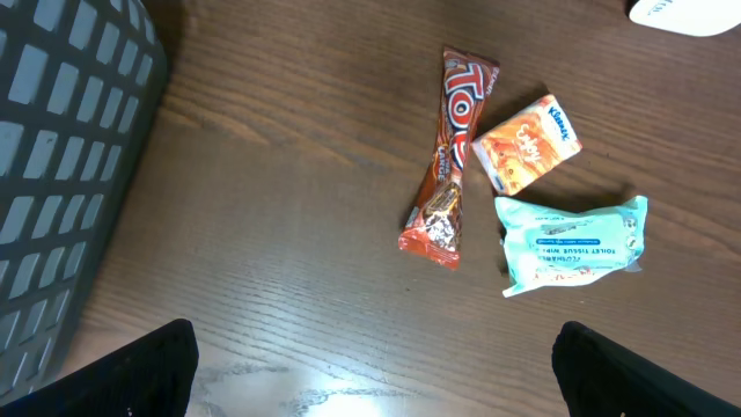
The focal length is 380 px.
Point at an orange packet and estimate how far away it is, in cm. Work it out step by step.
Pixel: (521, 150)
Opposite edges: (486, 172), (567, 121)
Span in pixels = sqrt((567 - 486)^2 + (172 - 121)^2) = 96 px
Physical span: about 7.5 cm
Distance = focal length * physical span / span in pixels = 380 * 7.5 / 96 = 29.7 cm
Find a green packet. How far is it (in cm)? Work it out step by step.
Pixel: (567, 247)
Opposite edges: (504, 246), (643, 245)
Span in pixels = sqrt((643 - 504)^2 + (246 - 245)^2) = 139 px
Physical span: about 10.8 cm
Distance = focal length * physical span / span in pixels = 380 * 10.8 / 139 = 29.5 cm
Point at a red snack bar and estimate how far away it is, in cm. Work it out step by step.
Pixel: (431, 235)
Opposite edges: (427, 257), (475, 56)
Span in pixels = sqrt((475 - 427)^2 + (257 - 56)^2) = 207 px
Physical span: about 17.0 cm
Distance = focal length * physical span / span in pixels = 380 * 17.0 / 207 = 31.2 cm
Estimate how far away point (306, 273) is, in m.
0.321
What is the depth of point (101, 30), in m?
0.208
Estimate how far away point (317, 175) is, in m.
0.320
